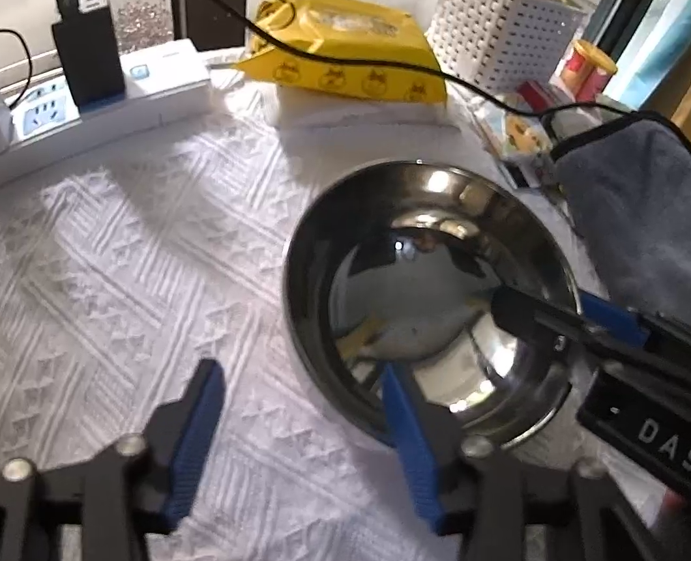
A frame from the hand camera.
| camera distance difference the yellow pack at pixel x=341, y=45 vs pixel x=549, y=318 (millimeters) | 78 |
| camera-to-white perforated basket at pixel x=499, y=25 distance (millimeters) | 238 |
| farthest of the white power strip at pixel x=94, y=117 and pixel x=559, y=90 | pixel x=559, y=90 |
